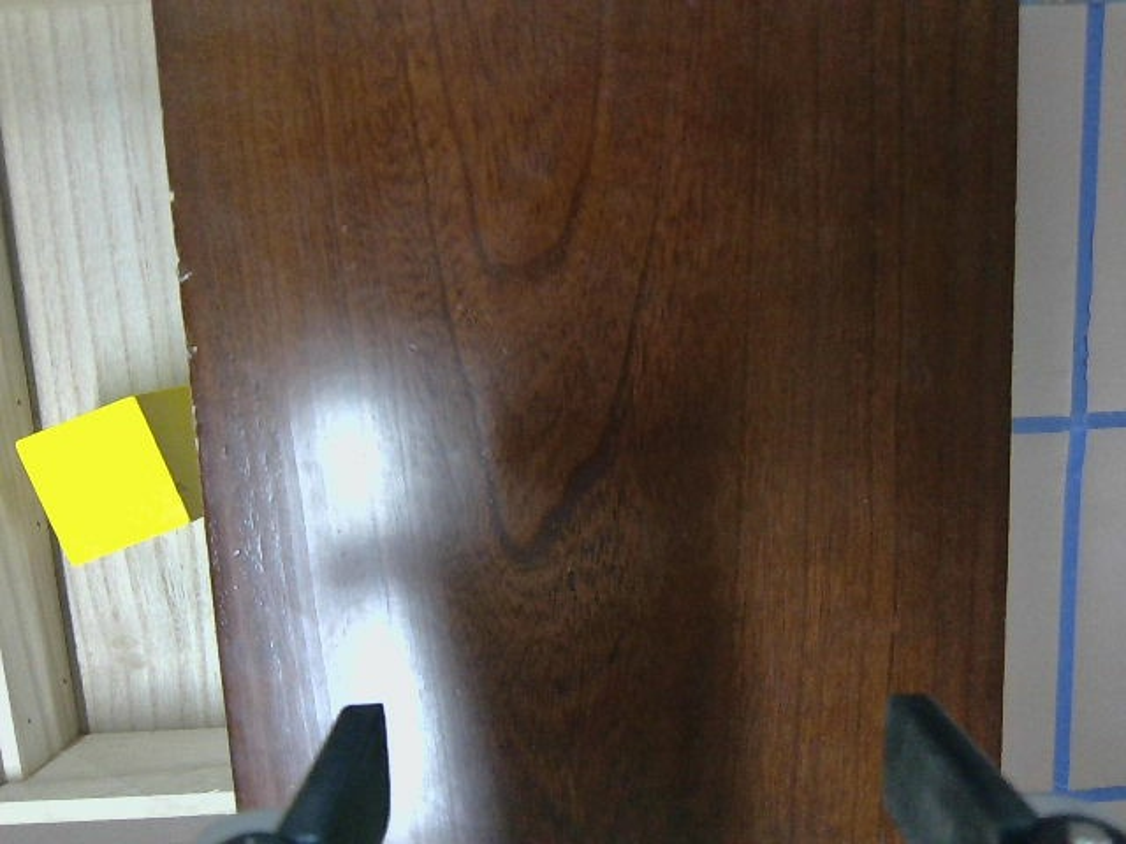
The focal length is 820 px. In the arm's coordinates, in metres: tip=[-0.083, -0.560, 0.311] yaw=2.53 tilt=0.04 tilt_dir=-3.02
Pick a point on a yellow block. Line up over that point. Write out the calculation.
Yellow block: at (115, 470)
Spot straight below the gripper: (599, 574)
Offset right in the image ~ -0.171 m
Offset up in the image ~ 0.034 m
Image right, in the arm's axes = (cos(yaw), sin(yaw)) = (cos(2.53), sin(2.53)) = (-0.819, 0.574)
Image up, in the arm's axes = (-sin(yaw), cos(yaw)) = (-0.574, -0.819)
Move = offset right * image right + offset up * image up = -0.171 * (-0.819, 0.574) + 0.034 * (-0.574, -0.819) = (0.121, -0.126) m
Goal = tip + move = (-0.083, -0.560) + (0.121, -0.126) = (0.038, -0.686) m
Length of the move = sqrt(0.121**2 + (-0.126)**2) = 0.175 m
Lined up before the move (within 0.02 m)? 0.175 >= 0.02, so no
